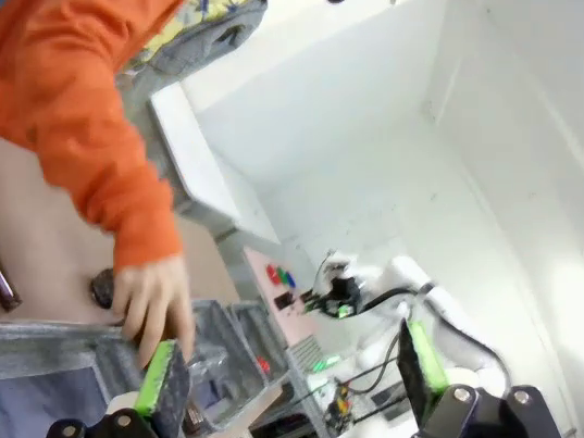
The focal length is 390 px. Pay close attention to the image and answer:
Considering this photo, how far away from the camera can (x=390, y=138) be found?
13.215ft

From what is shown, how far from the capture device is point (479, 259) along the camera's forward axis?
369.2cm

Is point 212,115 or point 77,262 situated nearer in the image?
point 77,262

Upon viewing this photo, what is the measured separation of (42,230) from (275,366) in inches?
30.29

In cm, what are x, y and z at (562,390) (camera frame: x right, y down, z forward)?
(298.0, 180.8, 328.6)

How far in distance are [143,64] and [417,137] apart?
3407mm

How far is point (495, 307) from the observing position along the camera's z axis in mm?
3575

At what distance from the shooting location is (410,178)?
12.888ft

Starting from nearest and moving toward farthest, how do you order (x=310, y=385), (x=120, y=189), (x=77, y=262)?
1. (x=120, y=189)
2. (x=77, y=262)
3. (x=310, y=385)

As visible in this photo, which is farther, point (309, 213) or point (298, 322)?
point (309, 213)

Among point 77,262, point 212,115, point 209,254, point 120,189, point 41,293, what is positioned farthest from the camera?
point 212,115

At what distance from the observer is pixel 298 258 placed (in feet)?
12.638

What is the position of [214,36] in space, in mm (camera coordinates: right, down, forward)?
(-250, -612, 1206)

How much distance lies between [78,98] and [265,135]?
2585 mm

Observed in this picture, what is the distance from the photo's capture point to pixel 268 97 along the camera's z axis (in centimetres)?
251.5

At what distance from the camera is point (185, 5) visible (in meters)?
1.100

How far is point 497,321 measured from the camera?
3544mm

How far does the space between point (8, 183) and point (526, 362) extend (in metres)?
4.382

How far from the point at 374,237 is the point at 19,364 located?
12.043ft

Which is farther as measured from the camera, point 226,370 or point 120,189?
point 226,370

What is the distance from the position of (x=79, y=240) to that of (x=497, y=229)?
13.124ft

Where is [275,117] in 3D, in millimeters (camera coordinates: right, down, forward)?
(-113, -729, 2785)

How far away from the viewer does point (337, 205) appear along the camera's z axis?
392.6cm
